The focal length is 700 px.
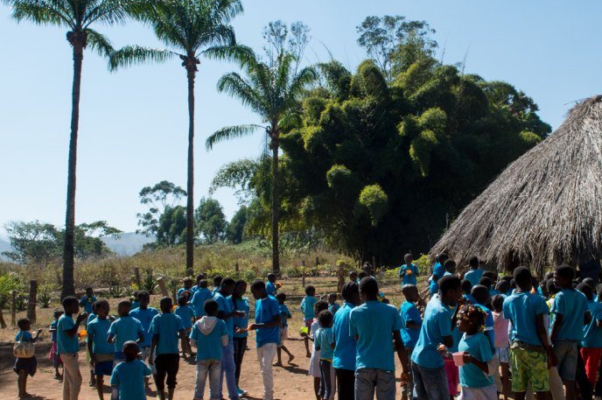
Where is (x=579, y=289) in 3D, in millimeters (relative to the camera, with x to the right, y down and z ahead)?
(3179, 1019, 7676)

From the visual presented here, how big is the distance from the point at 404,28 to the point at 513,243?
3405cm

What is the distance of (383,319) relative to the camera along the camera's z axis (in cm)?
638

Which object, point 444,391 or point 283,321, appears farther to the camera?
point 283,321

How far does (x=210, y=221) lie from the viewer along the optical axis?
220ft

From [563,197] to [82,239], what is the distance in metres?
43.6

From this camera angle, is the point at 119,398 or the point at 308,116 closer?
the point at 119,398

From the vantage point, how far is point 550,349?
634 cm

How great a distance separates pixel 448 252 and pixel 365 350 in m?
7.69

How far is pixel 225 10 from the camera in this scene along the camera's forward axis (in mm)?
26363

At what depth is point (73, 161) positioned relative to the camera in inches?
891

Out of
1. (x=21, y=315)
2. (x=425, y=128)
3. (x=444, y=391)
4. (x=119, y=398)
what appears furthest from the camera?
(x=425, y=128)

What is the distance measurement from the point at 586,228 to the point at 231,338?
5669 millimetres

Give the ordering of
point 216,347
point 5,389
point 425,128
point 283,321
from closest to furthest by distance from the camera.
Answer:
point 216,347 < point 283,321 < point 5,389 < point 425,128

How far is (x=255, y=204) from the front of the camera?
36.2m

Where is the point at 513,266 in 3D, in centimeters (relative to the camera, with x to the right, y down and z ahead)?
(392, 123, 1257)

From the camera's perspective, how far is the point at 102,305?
9.58 meters

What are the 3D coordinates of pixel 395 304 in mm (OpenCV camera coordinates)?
(2507, 2745, 18260)

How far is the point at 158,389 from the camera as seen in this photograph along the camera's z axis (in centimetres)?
964

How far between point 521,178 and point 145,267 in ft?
66.2

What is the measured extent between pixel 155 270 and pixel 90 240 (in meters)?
23.2

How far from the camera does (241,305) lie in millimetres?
10222

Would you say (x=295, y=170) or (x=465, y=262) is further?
(x=295, y=170)
